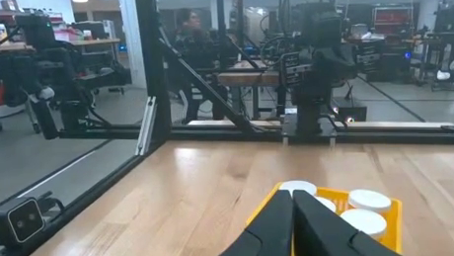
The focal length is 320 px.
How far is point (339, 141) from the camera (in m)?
0.753
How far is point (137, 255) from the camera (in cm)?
38.3
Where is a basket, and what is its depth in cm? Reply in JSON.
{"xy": [393, 213], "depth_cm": 35.5}
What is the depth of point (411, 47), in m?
4.097
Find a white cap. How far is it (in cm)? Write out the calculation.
Position in the image: (369, 222)
Edges: (347, 210), (385, 231)
Size in pixels = √((385 − 347)² + (231 − 210)²) = 43 px
True size ≈ 4.3 cm
Distance = focal length × true size ÷ size in pixels = 320 × 4.3 ÷ 43 = 32.0 cm
